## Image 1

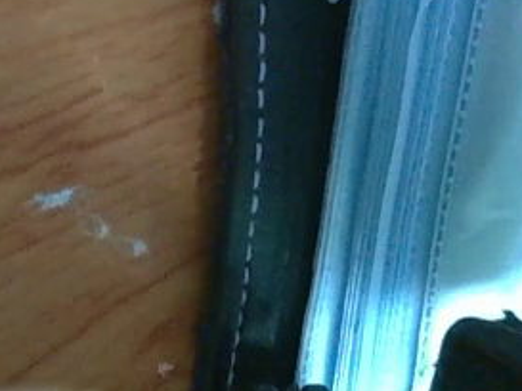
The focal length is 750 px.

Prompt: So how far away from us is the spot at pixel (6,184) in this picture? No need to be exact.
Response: 69 mm

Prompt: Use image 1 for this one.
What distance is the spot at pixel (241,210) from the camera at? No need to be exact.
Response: 84 mm

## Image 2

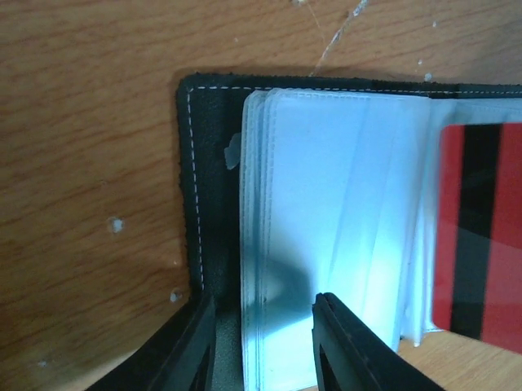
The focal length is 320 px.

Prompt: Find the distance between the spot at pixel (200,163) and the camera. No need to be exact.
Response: 86 mm

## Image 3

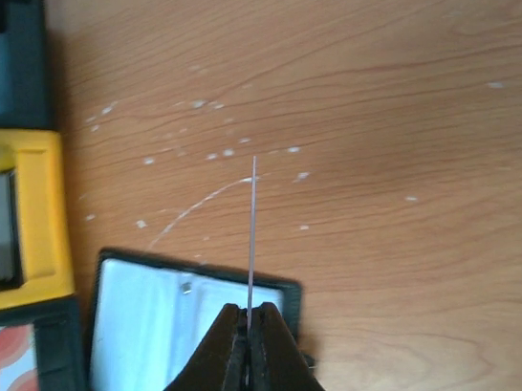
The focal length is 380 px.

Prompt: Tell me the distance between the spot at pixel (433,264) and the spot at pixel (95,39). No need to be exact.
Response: 299 mm

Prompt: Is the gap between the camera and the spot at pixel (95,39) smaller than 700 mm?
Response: yep

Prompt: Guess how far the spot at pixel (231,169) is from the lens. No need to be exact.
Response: 253 mm

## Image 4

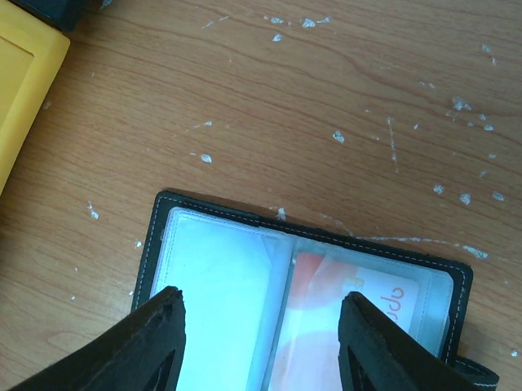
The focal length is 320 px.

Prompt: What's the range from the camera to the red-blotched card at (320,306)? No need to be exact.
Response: 146 mm

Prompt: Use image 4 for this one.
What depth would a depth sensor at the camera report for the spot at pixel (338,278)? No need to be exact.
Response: 145 mm

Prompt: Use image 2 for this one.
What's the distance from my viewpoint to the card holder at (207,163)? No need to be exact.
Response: 86 mm

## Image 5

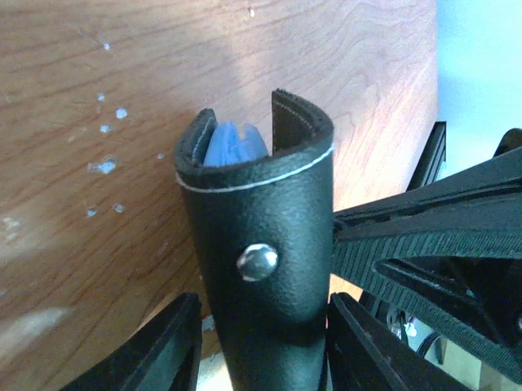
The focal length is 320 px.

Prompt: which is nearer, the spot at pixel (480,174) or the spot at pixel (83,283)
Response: the spot at pixel (83,283)

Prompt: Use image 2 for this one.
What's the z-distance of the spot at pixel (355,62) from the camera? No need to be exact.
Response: 100 mm

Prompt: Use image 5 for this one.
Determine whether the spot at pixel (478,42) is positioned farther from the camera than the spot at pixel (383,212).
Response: yep

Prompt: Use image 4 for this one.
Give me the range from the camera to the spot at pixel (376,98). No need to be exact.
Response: 153 mm

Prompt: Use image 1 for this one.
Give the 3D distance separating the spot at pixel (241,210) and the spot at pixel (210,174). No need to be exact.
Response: 5 mm

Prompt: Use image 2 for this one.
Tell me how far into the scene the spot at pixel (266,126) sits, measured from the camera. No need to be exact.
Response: 80 mm

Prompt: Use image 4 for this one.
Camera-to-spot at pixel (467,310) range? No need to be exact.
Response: 145 mm

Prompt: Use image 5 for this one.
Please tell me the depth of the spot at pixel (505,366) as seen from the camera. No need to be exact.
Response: 102 mm

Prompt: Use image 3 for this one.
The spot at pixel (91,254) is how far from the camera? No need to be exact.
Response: 284 mm

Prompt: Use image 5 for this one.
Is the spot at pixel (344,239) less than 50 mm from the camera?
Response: nope

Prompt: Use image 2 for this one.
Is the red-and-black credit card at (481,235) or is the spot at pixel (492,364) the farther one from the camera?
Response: the spot at pixel (492,364)

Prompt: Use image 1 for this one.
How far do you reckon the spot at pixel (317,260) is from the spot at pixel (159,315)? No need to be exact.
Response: 20 mm

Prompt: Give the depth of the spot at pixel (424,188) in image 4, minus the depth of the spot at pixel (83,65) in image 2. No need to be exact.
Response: 76 mm

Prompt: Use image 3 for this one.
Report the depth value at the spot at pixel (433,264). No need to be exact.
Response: 211 mm

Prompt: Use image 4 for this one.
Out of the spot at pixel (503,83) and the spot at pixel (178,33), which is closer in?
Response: the spot at pixel (503,83)

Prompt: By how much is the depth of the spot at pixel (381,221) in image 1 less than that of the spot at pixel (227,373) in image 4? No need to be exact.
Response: 61 mm

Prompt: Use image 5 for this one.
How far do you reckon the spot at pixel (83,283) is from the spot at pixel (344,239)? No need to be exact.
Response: 75 mm

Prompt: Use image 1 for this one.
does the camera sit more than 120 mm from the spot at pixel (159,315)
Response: nope

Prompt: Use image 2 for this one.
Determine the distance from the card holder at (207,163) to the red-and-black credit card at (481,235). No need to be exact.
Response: 92 mm

